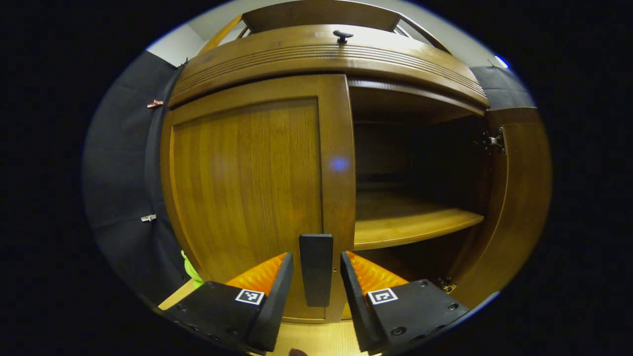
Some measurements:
Point x=243, y=84 sits 14.5 centimetres from the camera.
Straight-line distance, point x=330, y=179 to point x=373, y=244: 10.2 centimetres.
Straight-line distance, point x=309, y=149 to point x=207, y=197: 14.1 centimetres.
The vector from point x=306, y=185 to point x=389, y=163 has a length of 40.1 centimetres.
